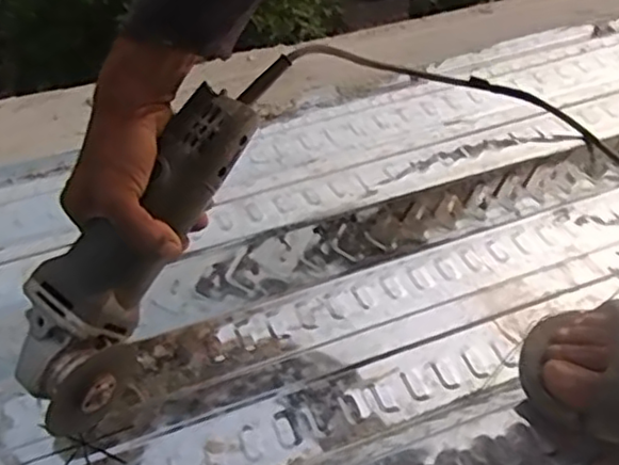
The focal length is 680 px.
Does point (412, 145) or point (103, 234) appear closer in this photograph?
point (103, 234)

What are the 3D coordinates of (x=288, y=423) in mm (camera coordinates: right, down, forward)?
(-16, 140, 500)

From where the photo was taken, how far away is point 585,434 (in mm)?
444

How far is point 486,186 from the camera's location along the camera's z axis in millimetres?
632

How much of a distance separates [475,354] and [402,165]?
18.3 centimetres

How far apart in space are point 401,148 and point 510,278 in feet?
0.516

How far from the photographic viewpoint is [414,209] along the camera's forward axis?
1.978 feet

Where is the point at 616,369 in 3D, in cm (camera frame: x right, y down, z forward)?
(19.7, 8.8, 44.5)

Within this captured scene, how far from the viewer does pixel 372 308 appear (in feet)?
1.880

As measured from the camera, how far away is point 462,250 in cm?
62.1

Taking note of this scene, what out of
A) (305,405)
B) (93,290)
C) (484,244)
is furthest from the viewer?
(484,244)

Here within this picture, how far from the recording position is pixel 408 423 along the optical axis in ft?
1.660

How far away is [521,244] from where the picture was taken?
0.623 metres

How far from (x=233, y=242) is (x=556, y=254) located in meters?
0.285

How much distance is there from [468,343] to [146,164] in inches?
11.31

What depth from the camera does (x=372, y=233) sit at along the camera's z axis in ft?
1.944

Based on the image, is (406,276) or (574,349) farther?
(406,276)

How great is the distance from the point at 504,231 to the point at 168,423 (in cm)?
34.3

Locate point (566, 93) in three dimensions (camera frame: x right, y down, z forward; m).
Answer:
(0.265, -0.144, 0.713)

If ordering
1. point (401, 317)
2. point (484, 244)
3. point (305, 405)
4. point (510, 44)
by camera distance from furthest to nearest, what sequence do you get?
point (510, 44), point (484, 244), point (401, 317), point (305, 405)

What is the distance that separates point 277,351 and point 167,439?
0.352 feet

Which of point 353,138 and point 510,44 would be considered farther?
point 510,44

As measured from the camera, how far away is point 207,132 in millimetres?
471
